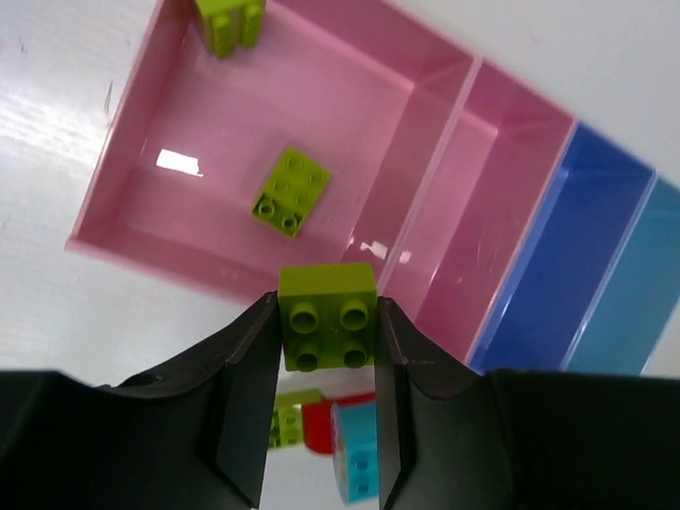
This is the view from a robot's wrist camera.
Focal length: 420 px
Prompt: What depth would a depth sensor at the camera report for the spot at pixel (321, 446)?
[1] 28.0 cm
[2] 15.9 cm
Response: [1]

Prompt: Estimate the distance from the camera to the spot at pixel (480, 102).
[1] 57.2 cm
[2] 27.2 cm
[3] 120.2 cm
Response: [2]

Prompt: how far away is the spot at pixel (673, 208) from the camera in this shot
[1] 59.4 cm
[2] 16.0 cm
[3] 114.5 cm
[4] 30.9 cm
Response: [4]

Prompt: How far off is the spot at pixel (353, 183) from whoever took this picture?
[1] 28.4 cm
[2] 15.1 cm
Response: [1]

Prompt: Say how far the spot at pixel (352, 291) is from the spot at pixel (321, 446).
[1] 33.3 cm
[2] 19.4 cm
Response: [2]

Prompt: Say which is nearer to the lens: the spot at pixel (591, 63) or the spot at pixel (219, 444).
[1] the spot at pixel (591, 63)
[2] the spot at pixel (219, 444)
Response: [2]

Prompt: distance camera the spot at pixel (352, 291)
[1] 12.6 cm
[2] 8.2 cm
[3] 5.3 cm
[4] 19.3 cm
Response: [1]

